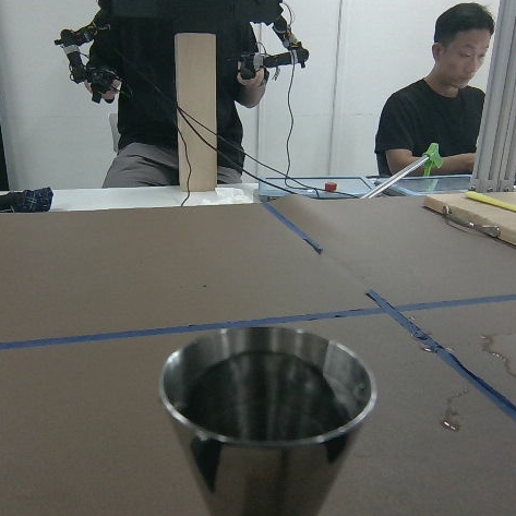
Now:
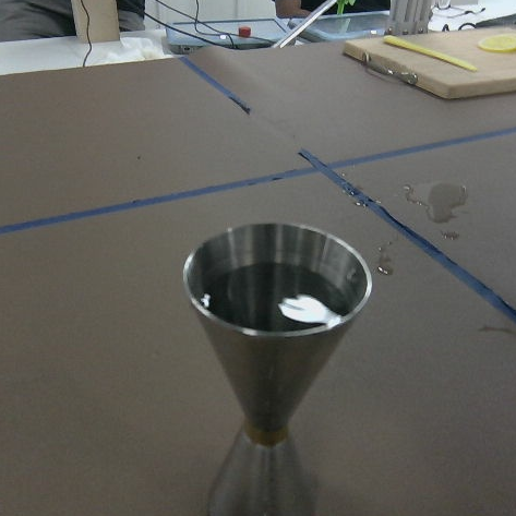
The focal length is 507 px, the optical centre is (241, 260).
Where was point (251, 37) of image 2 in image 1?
[336, 192]
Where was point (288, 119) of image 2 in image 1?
[359, 261]
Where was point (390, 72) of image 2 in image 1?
[471, 224]
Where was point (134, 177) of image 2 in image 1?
[196, 303]
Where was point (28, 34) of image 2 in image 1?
[139, 182]
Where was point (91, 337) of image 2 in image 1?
[111, 459]
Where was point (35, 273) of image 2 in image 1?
[76, 385]
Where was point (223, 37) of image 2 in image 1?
[309, 191]
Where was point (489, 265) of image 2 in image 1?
out of view
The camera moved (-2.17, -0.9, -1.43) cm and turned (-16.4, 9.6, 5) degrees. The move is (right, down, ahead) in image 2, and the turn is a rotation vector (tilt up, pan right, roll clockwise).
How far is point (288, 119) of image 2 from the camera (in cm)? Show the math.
In image 1: (359, 261)
Lens distortion: small
With the camera's turn undone = (359, 261) rotated by (16.4, -9.6, -5) degrees = (268, 107)
Disparity in x = 268 - 288 = -20 px
Pixels from centre = 268 - 241 = 27 px
Depth = (focal length * move right - pixels from centre * move ahead) / disparity = (507 * (-2.17) - 27 * (-1.43)) / (-20) = (-1100.19 - (-38.61)) / (-20) = -1061.58 / (-20) = 53.1 cm
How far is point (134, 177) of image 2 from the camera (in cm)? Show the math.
In image 1: (196, 303)
Lens distortion: small
With the camera's turn undone = (196, 303) rotated by (16.4, -9.6, -5) degrees = (104, 163)
Disparity in x = 104 - 134 = -30 px
Pixels from centre = 104 - 241 = -137 px
Depth = (focal length * move right - pixels from centre * move ahead) / disparity = (507 * (-2.17) - (-137) * (-1.43)) / (-30) = (-1100.19 - 195.91) / (-30) = -1296.1 / (-30) = 43.2 cm
